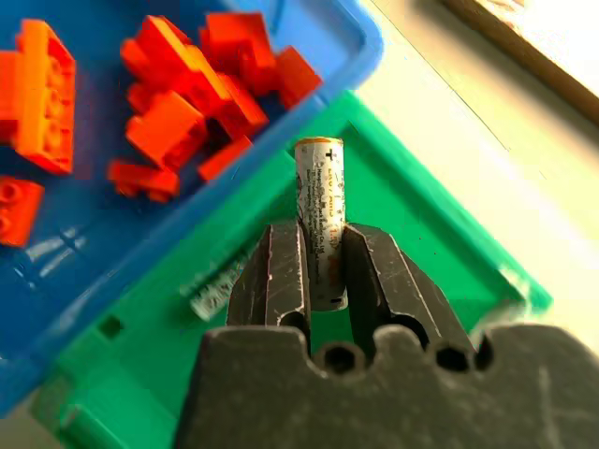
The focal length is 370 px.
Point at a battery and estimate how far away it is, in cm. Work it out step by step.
Location: (319, 154)
Endpoints: (318, 137), (324, 310)
Apparent size = sqrt((324 - 318)^2 + (310 - 137)^2) = 173 px
Real size: about 4.9 cm
Depth = focal length * real size / apparent size = 370 * 4.9 / 173 = 10.5 cm
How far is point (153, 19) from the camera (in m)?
0.166
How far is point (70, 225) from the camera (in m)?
0.175
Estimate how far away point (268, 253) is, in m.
0.083
